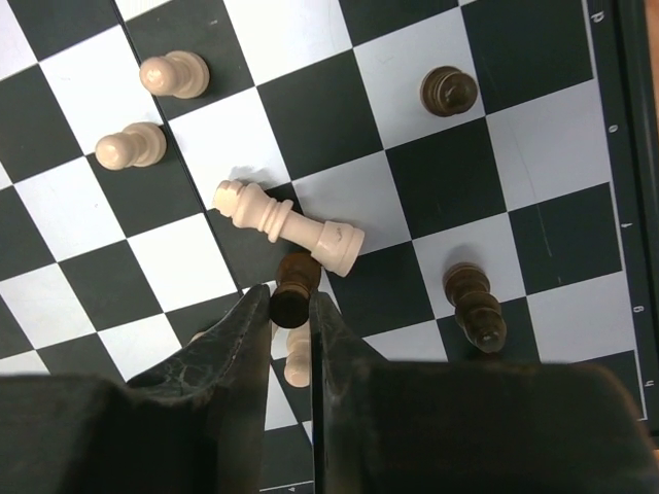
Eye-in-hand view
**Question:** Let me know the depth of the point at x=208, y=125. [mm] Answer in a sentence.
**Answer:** The point at x=208, y=125 appears at a camera distance of 157 mm.

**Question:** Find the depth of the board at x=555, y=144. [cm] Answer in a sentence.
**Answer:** The z-distance from the camera to the board at x=555, y=144 is 15.3 cm.

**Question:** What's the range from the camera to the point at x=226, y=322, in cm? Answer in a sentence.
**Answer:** The point at x=226, y=322 lies at roughly 10.6 cm from the camera.

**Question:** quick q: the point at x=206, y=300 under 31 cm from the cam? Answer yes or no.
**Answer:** Yes

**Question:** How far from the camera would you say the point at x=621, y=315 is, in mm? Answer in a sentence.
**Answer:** From the viewpoint of this photo, the point at x=621, y=315 is 175 mm away.

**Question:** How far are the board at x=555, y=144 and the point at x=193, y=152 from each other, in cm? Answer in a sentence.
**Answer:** The board at x=555, y=144 and the point at x=193, y=152 sit about 12.8 cm from each other.

